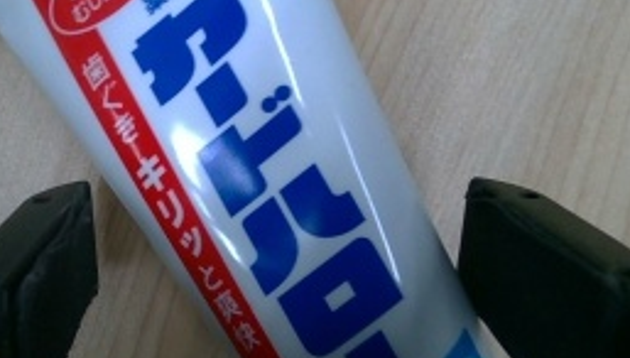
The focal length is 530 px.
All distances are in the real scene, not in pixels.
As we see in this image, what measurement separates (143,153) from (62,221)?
0.058 feet

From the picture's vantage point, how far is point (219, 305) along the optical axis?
0.298 feet

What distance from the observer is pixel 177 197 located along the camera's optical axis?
8.6 centimetres

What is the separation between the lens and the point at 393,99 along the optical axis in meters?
0.117

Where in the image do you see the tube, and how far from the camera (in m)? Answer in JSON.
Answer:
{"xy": [253, 163], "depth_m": 0.086}

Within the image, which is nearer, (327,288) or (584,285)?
(584,285)

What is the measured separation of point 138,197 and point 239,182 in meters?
0.018

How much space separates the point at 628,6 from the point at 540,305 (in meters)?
0.081

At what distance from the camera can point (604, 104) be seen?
127 millimetres

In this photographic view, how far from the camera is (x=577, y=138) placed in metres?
0.127

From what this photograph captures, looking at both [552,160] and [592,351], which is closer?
[592,351]

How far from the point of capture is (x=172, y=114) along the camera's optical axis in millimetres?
84

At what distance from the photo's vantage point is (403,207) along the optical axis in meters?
0.090

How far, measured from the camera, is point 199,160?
0.085 m

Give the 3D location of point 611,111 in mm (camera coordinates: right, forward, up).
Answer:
(64, 128, 15)

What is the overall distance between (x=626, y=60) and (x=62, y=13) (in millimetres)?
117

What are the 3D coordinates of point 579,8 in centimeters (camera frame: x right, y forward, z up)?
(5.6, 12.3, 3.6)

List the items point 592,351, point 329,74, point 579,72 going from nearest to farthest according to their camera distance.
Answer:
1. point 592,351
2. point 329,74
3. point 579,72
